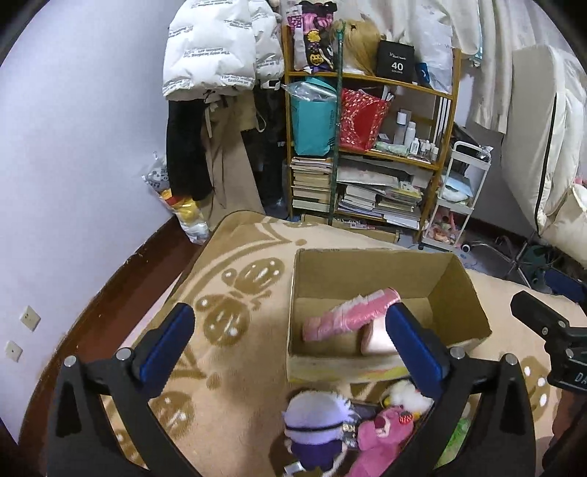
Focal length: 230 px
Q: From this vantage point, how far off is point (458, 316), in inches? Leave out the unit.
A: 9.6
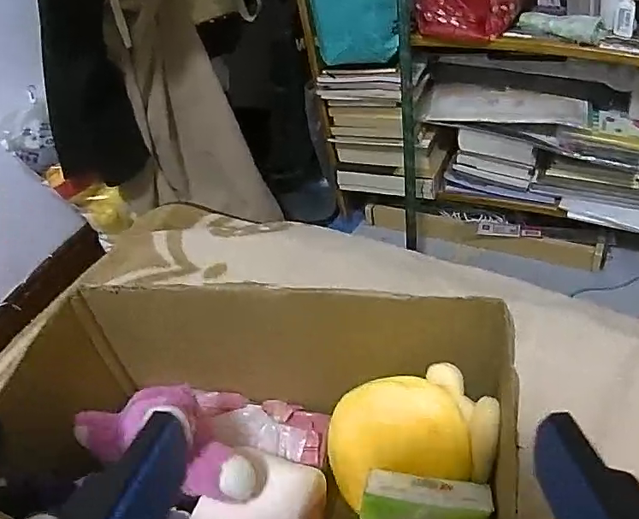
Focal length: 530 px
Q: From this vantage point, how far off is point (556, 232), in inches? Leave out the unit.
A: 38.2
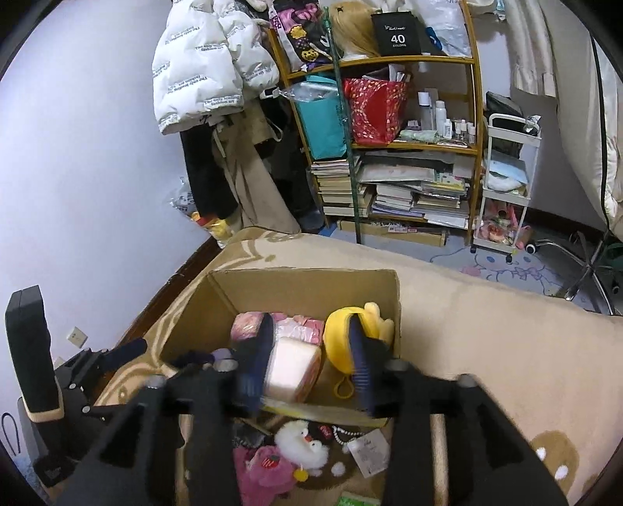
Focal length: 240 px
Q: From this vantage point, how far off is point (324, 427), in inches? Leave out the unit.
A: 8.4
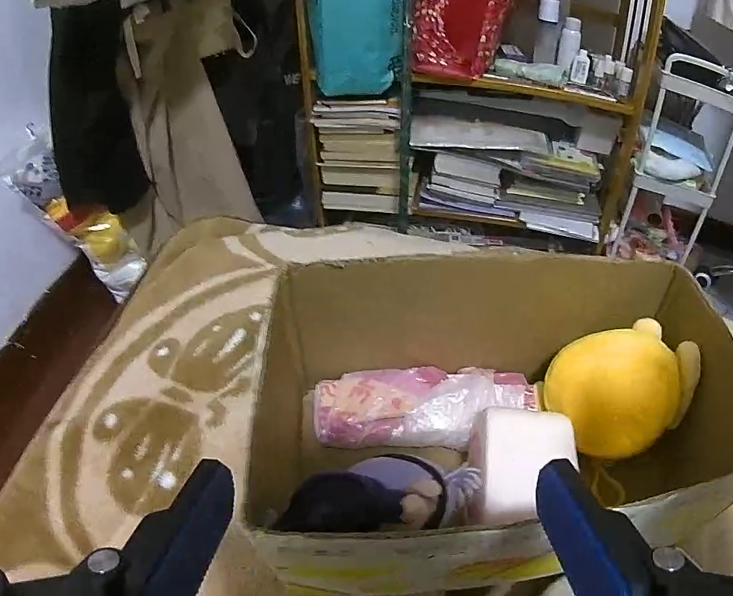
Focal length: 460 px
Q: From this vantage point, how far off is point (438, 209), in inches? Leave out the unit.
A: 40.5
